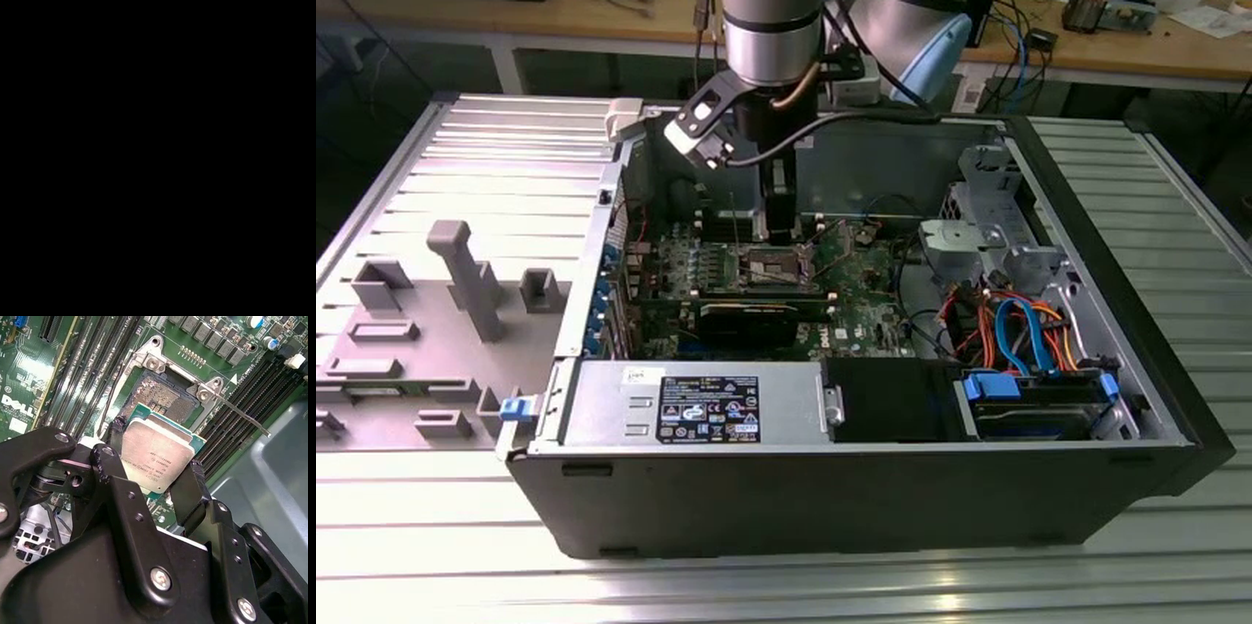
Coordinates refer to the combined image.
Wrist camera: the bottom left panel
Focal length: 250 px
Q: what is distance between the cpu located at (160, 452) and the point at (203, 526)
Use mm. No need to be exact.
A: 55 mm
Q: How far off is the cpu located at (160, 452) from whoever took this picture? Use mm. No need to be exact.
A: 151 mm
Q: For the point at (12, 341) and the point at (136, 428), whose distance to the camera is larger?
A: the point at (12, 341)
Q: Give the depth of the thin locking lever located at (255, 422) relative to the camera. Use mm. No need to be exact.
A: 214 mm
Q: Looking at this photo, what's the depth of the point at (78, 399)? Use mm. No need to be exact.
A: 197 mm
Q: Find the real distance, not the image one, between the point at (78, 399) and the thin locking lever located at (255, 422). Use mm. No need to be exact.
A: 145 mm
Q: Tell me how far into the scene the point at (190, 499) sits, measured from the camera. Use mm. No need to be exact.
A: 137 mm
